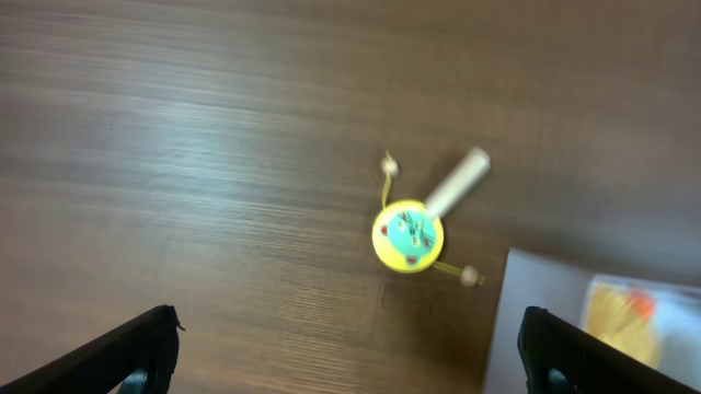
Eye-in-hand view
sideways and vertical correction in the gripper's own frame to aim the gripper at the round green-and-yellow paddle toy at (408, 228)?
It's 4.1 cm to the right and 6.0 cm down.
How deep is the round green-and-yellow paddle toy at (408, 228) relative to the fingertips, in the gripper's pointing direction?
Around 14.9 cm forward.
